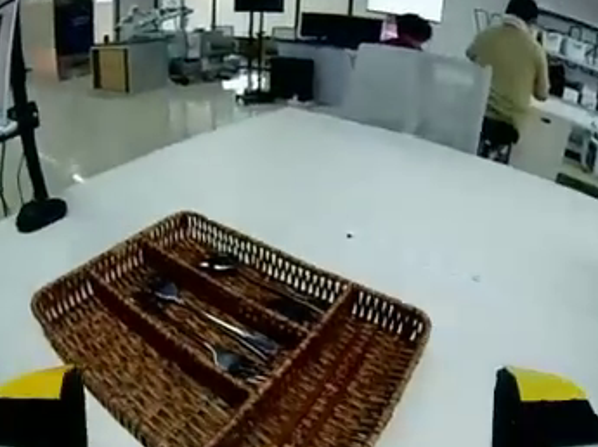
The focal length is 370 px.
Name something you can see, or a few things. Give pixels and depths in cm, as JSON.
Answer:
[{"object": "black stand", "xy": [28, 141], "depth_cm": 65.7}]

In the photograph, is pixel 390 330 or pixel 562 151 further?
pixel 562 151

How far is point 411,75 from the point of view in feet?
3.383

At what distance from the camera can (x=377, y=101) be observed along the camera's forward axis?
1107mm

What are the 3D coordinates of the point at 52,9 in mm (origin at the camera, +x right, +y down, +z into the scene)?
(-4085, -3595, 4314)

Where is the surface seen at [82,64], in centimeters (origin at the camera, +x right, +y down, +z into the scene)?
(-370.6, -273.5, 507.4)

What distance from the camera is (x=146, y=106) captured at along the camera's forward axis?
162.22 inches

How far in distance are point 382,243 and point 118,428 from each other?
1.418ft

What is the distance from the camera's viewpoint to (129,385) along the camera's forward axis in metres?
0.298

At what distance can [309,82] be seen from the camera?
14.747 ft

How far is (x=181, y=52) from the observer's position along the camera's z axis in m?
5.010

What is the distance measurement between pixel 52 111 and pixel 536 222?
5200mm

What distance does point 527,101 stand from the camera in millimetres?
1843

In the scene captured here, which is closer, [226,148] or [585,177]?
[226,148]

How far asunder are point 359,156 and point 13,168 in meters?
3.183

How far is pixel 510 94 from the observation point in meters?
1.832

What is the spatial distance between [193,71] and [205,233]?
539.8cm

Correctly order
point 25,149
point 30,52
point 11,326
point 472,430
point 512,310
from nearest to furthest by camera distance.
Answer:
point 472,430
point 11,326
point 512,310
point 25,149
point 30,52
